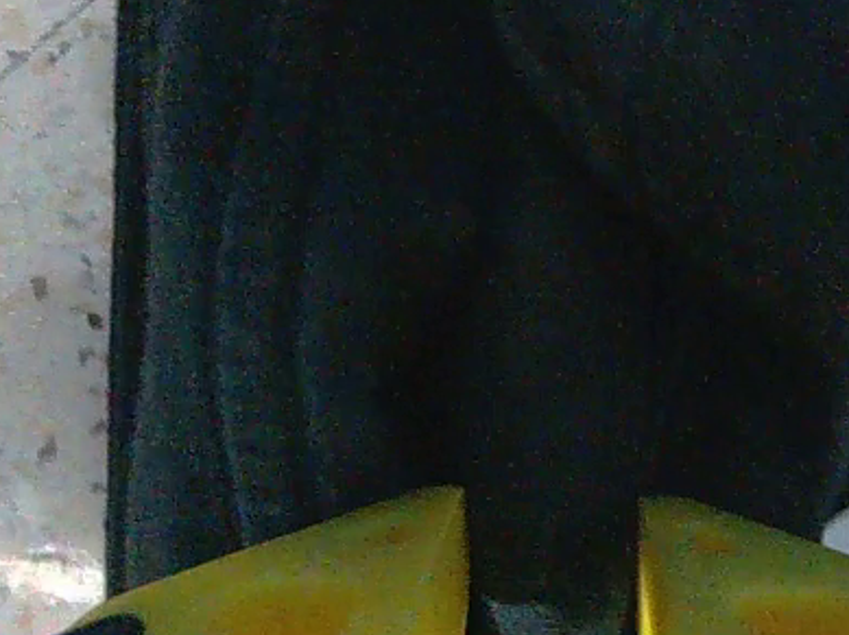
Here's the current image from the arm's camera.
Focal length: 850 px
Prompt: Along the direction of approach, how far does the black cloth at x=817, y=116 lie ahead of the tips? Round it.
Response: around 2 cm

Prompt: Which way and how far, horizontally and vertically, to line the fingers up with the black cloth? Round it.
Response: 3 cm to the right, 4 cm up

